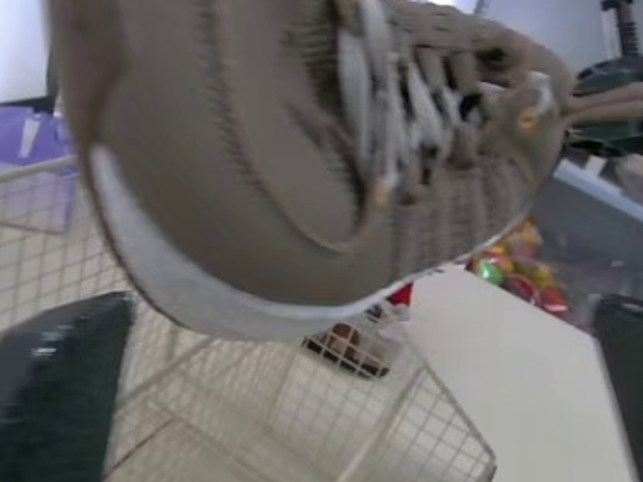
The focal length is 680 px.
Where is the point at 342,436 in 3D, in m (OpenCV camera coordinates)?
(0.017, 0.151, 0.518)

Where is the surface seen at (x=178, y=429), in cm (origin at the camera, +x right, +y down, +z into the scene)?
(-10.0, 13.3, 47.0)

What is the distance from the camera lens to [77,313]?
8.6 cm

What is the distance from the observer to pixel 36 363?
2.77 inches

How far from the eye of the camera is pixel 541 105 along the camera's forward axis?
0.239 metres

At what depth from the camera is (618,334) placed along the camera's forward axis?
9.6 cm

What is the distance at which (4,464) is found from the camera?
6.1 centimetres

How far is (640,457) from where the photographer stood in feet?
0.293

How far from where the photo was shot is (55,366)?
0.240 feet

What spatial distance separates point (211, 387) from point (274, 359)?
5.1cm

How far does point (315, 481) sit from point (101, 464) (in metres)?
0.412

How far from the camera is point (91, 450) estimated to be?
0.082 m

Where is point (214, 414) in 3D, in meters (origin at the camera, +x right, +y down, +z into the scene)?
(-0.078, 0.126, 0.487)

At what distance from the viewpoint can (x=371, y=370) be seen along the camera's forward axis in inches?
23.30

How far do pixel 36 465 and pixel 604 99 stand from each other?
29.6 cm
